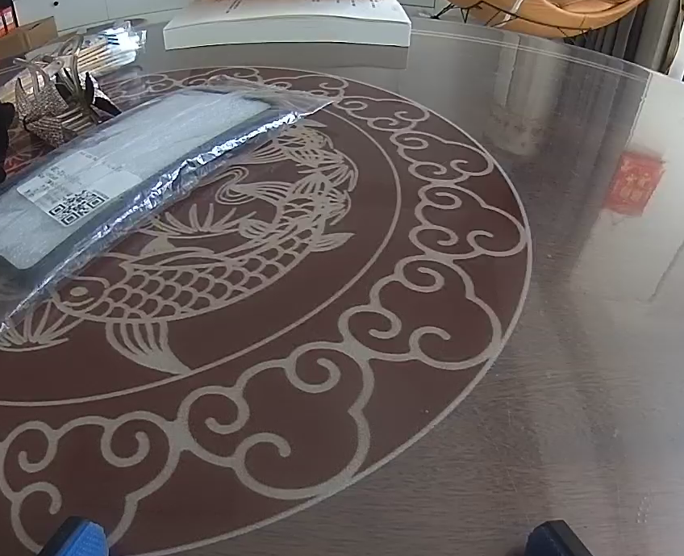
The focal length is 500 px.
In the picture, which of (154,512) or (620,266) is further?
(620,266)

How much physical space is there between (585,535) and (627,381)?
0.196 ft

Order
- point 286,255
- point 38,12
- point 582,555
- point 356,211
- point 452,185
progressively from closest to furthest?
1. point 582,555
2. point 286,255
3. point 356,211
4. point 452,185
5. point 38,12

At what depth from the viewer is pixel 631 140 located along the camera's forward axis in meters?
0.299

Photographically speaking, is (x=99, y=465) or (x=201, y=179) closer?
(x=99, y=465)

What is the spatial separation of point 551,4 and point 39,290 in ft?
6.533

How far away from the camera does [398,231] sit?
0.629ft

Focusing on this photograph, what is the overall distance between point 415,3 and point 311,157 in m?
2.714

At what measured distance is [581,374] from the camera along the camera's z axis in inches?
5.73

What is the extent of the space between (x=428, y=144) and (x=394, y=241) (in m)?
0.087

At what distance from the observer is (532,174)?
0.237 metres

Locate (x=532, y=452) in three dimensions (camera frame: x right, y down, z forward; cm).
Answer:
(5.4, 4.6, 12.4)

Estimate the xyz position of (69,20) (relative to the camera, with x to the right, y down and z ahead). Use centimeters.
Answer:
(-155.2, -164.2, 237.4)

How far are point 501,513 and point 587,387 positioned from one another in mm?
55

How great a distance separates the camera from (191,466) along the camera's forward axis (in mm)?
117

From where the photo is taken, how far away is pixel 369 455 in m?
0.122

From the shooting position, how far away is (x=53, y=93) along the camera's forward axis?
0.235 meters

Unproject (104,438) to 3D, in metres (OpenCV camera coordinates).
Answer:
(-0.066, 0.042, 0.121)

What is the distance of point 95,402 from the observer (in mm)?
129

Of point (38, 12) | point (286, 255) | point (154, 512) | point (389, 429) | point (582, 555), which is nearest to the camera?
point (582, 555)

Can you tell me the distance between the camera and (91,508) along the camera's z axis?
0.105m

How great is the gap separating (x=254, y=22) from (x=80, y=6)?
9.260 ft

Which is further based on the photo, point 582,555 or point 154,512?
point 154,512
